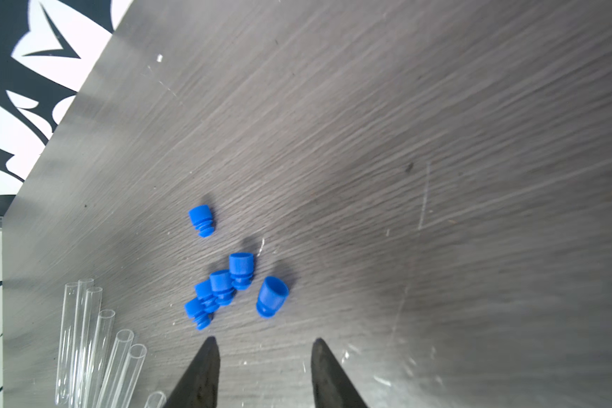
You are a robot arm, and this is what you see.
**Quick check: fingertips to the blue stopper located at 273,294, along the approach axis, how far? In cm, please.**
3.9

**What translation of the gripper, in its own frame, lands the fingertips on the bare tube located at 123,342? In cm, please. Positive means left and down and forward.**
(+15.6, +13.3, +10.0)

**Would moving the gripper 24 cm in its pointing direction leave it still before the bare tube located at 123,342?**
no

